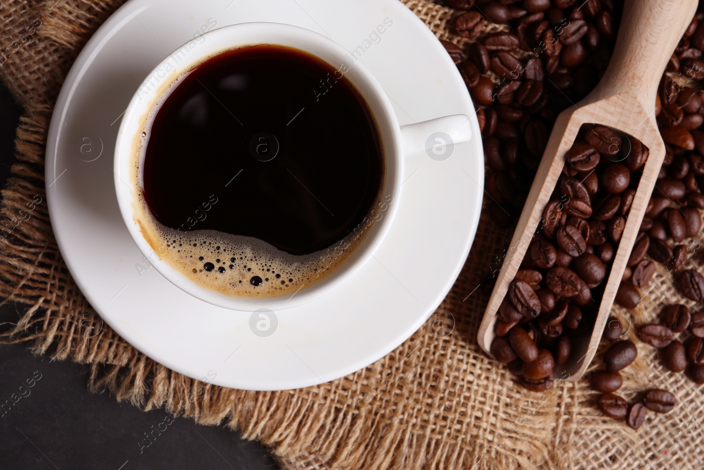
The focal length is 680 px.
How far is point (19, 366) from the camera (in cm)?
29.8
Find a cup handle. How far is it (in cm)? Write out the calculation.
Location: (436, 133)
Edges: (403, 140), (471, 125)
Span in the image = sqrt((471 - 403)^2 + (140 - 125)^2) = 70 px
True span: about 2.2 cm
Distance = focal length * true span / span in the image = 680 * 2.2 / 70 = 21.4 cm
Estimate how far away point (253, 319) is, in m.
0.25
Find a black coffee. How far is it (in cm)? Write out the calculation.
Location: (260, 172)
Edges: (186, 275), (336, 70)
Span in the image = sqrt((336 - 186)^2 + (275 - 70)^2) = 254 px
True span: about 8.7 cm
Distance = focal length * true span / span in the image = 680 * 8.7 / 254 = 23.3 cm
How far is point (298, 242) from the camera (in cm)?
23.7
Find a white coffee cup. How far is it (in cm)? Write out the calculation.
Location: (336, 59)
Edges: (117, 152), (469, 138)
Span in the image = sqrt((469 - 117)^2 + (152 - 138)^2) = 352 px
True span: about 11.1 cm
Distance = focal length * true span / span in the image = 680 * 11.1 / 352 = 21.4 cm
